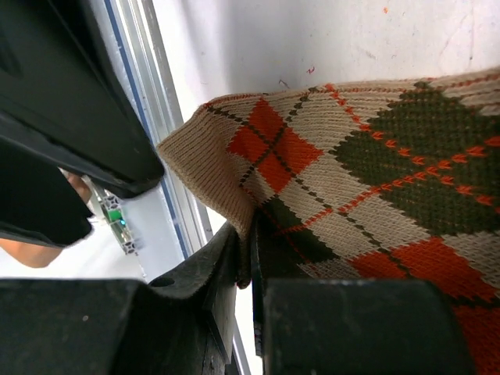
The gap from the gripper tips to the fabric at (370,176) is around 7.9cm.
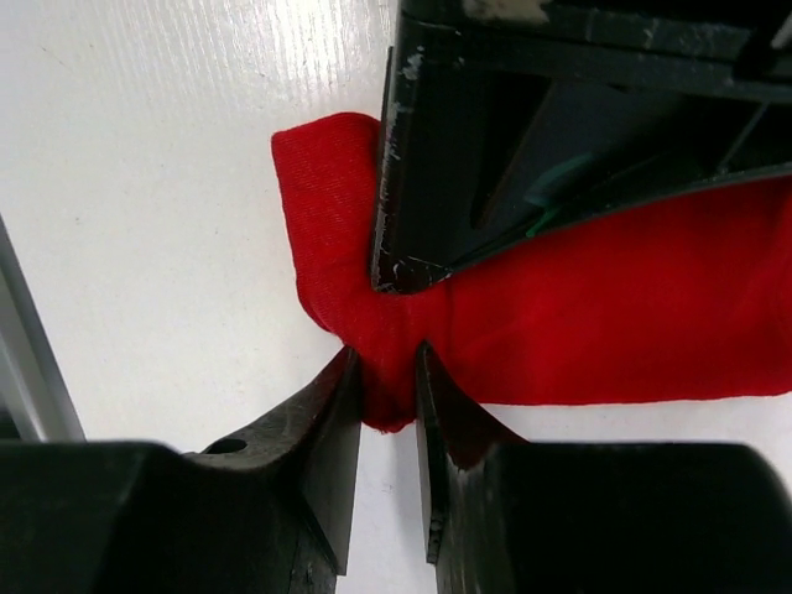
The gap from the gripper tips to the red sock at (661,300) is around 8.4cm.
